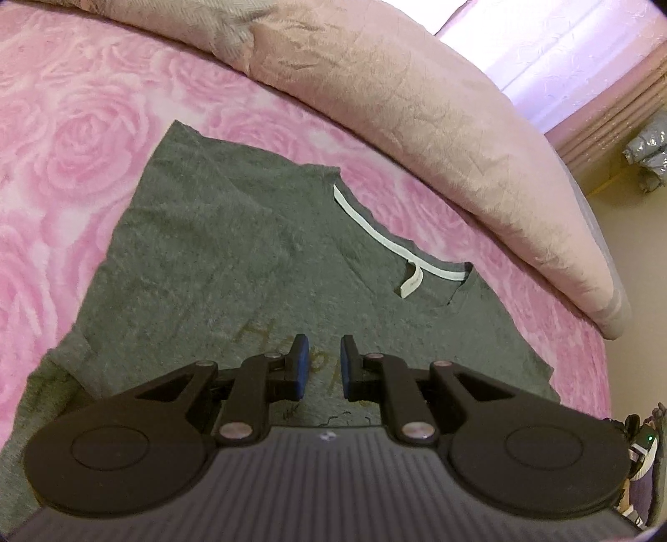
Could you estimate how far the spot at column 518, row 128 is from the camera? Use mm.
Approx. 483 mm
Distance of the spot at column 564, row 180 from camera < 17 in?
Nope
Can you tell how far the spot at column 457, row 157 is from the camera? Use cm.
Approx. 33.5 cm
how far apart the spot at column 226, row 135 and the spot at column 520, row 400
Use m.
Approx. 0.280 m
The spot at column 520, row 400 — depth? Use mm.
Approx. 63 mm
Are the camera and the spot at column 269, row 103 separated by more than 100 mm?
Yep
